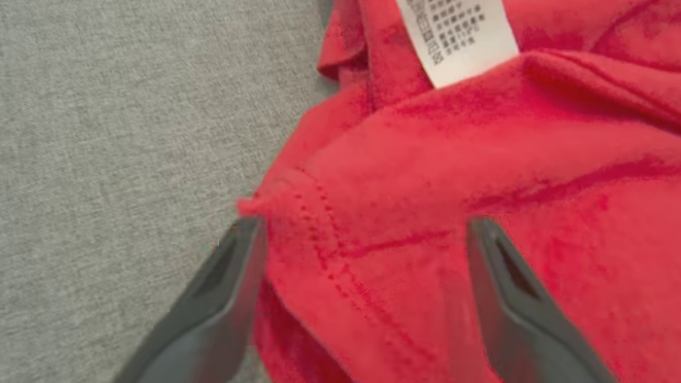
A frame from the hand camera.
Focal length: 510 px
Depth reading at the point at (194,22) in cm? Leave out the unit. 16.9
Where along the depth axis is the point at (195,214), counting from the camera in cm? Leave out the unit. 13.4
distance camera the point at (638,119)
[cm] Leave out the unit. 15.3
What is the depth value of the point at (676,251) in cm? Leave out the unit. 13.7
Say the depth of the point at (91,207). [cm] Leave out the unit. 13.0
Camera-to-point at (410,16) range in cm? Leave out the unit. 14.0
The point at (284,30) from the point at (676,251), distance in cm? Leave out the unit. 13.9
How far is the point at (284,30) from where the picture was taken in cm? Leave out the unit. 17.5
